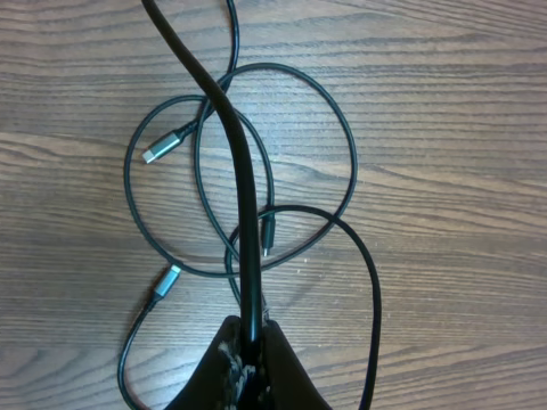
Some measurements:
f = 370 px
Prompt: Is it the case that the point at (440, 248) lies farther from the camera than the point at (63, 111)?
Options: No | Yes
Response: Yes

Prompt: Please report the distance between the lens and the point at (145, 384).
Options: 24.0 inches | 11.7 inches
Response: 11.7 inches

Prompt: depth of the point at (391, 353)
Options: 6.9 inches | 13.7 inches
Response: 13.7 inches

